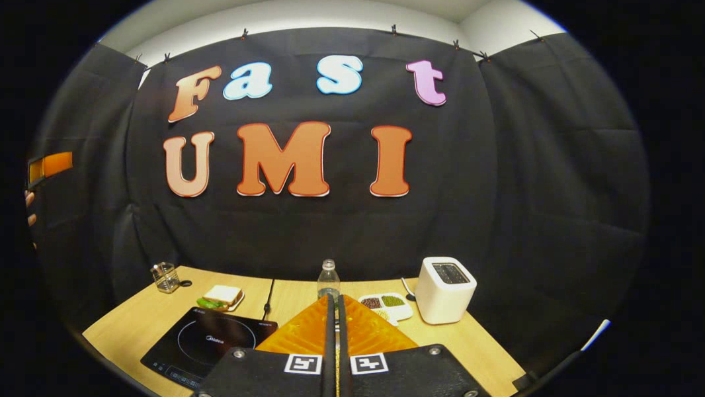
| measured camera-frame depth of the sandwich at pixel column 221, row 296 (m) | 0.45 |
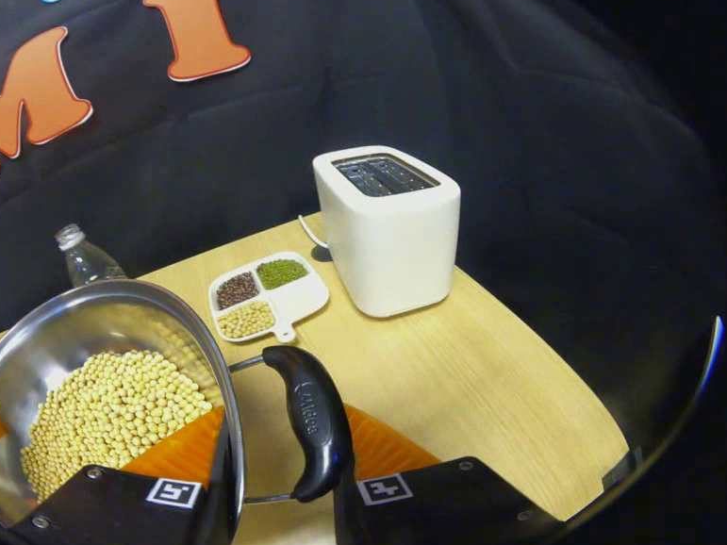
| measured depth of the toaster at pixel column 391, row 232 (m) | 0.26 |
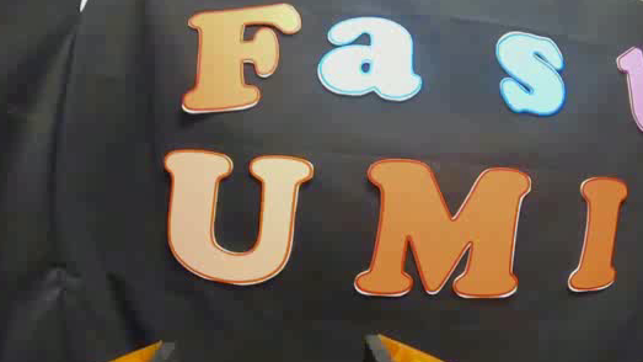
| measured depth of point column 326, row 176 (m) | 0.81 |
